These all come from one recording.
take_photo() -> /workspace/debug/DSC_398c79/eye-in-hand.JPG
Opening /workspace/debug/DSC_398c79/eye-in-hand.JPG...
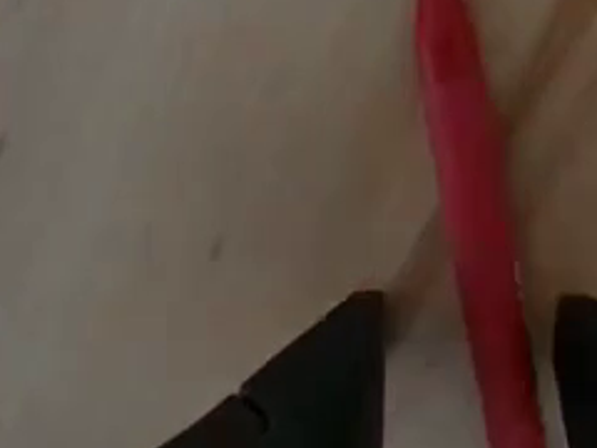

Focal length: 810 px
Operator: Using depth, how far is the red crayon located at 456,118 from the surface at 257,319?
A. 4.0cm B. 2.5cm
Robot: A
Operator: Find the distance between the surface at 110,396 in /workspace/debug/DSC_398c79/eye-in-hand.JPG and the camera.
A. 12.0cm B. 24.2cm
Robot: A
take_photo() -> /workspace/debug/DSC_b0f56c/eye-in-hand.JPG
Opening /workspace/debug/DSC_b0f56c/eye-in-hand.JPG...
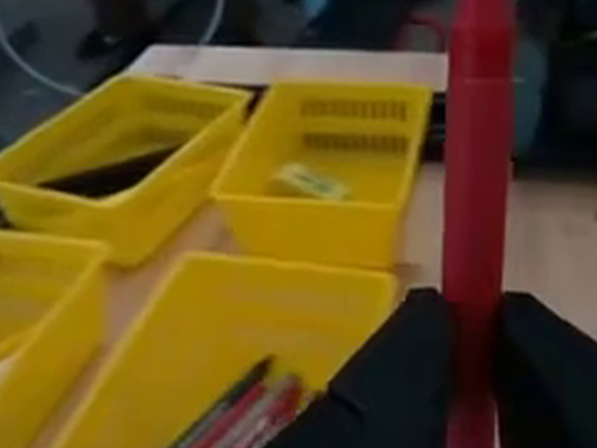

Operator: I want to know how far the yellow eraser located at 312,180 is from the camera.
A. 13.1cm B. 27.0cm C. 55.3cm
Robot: C
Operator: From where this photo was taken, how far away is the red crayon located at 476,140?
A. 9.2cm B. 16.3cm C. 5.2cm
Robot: A
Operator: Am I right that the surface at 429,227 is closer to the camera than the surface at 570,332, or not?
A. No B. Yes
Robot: A
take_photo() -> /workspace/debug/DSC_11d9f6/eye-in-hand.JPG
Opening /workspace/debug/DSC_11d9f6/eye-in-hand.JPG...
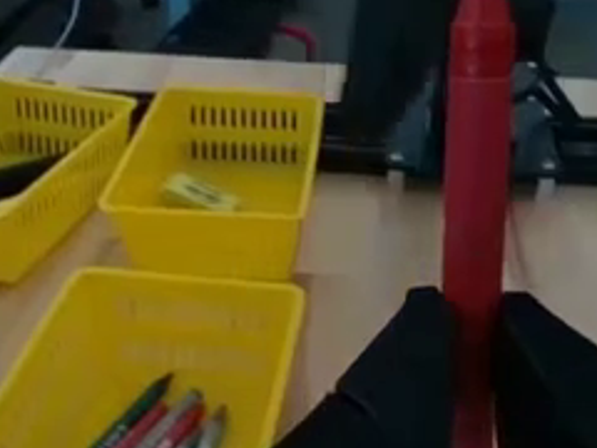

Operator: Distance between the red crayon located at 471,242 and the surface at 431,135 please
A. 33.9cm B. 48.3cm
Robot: B
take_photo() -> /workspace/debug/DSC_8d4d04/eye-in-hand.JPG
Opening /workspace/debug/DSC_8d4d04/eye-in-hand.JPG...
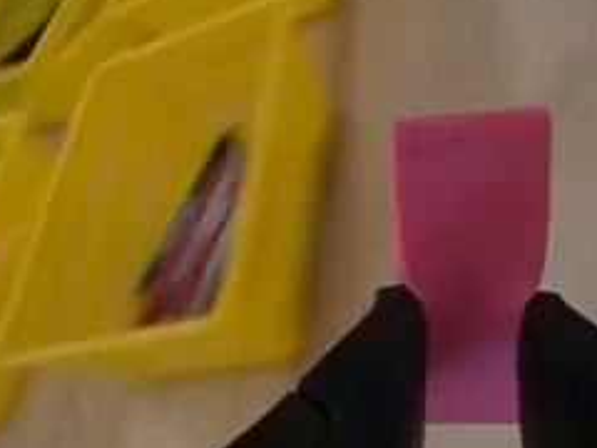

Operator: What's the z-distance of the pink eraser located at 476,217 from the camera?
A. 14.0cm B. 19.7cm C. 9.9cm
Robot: C
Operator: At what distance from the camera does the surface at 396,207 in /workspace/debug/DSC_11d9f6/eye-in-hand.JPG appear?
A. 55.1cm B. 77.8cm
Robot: A
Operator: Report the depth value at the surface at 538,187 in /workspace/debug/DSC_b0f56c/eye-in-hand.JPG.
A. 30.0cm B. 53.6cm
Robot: B
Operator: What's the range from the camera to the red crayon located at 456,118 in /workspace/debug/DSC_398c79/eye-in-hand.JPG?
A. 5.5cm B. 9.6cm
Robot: B
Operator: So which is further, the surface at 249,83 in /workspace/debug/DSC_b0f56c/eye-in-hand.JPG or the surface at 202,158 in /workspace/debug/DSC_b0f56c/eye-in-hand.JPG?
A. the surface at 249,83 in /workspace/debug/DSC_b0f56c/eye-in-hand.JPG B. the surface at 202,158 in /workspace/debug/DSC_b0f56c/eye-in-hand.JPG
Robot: A
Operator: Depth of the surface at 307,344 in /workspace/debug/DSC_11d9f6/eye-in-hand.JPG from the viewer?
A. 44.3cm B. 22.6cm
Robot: A
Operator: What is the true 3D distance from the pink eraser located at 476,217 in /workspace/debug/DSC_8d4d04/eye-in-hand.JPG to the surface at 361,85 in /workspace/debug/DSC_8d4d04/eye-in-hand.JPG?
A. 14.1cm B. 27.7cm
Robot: B
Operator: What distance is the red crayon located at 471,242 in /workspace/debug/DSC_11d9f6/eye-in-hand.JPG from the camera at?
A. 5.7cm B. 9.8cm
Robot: B
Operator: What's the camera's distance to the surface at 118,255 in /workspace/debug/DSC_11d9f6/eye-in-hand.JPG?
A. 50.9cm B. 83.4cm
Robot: A
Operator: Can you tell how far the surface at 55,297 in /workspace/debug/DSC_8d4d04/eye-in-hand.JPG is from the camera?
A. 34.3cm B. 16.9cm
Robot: A
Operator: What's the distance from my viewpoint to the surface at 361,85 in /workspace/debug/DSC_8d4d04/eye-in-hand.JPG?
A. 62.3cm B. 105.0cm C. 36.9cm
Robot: C
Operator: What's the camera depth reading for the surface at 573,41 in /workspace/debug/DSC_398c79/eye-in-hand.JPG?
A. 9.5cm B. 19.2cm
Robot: A
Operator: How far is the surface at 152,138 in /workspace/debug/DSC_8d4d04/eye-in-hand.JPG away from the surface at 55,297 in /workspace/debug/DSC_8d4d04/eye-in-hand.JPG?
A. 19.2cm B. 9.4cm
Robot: B
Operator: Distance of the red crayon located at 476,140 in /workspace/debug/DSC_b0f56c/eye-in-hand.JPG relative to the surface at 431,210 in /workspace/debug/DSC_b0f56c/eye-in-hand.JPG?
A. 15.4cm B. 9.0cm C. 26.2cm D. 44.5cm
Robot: D
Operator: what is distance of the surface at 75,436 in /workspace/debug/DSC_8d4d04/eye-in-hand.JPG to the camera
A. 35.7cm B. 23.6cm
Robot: A
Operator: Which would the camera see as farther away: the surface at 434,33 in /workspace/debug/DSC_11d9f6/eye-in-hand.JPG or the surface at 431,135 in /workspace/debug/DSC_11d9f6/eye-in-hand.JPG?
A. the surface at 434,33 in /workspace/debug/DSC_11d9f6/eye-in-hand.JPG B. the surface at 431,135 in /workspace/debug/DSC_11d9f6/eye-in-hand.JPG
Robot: B
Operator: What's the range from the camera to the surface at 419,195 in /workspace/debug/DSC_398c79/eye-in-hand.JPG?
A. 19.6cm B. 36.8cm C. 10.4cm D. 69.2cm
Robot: C
